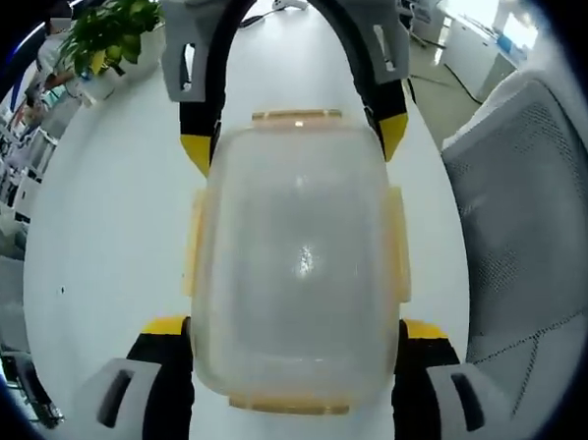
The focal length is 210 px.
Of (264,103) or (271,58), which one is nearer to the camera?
(264,103)

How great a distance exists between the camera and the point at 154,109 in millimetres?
272

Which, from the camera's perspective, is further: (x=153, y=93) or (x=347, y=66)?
(x=153, y=93)

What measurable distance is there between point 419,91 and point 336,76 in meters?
1.590

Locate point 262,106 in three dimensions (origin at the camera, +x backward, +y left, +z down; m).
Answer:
(-0.233, 0.041, -0.144)

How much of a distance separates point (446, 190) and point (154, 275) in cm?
32.0

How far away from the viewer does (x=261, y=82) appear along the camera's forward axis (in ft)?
0.839

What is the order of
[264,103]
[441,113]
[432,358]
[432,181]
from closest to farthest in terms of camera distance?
[432,358] → [432,181] → [264,103] → [441,113]

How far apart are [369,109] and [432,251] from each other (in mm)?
137

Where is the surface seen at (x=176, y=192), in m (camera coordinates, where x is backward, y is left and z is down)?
(-0.202, 0.130, -0.030)

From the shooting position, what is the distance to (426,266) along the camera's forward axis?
15.6 cm

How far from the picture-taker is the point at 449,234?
6.40 inches

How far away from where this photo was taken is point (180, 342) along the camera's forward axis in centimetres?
7.0

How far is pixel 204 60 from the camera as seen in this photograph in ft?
0.246

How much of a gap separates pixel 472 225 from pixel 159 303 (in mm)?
351

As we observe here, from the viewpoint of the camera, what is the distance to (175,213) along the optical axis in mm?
194

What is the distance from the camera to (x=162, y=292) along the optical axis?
167mm
